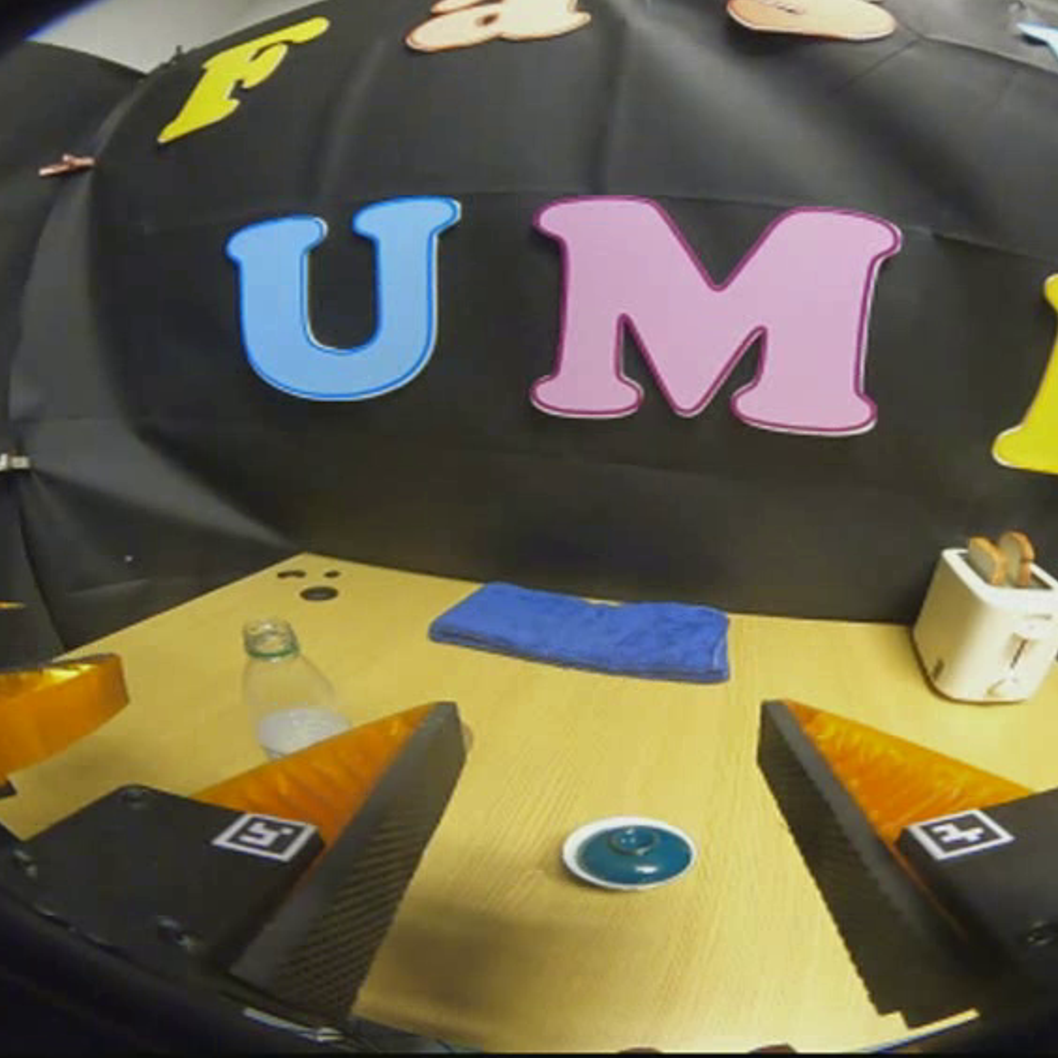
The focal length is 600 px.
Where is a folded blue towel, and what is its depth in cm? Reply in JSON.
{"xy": [584, 633], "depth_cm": 72.7}
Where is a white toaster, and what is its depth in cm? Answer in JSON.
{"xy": [995, 623], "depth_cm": 52.1}
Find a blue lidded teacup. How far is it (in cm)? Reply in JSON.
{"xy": [629, 854], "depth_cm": 35.0}
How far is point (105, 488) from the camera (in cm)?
69.7
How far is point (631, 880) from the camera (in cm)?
32.3
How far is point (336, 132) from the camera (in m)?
0.532
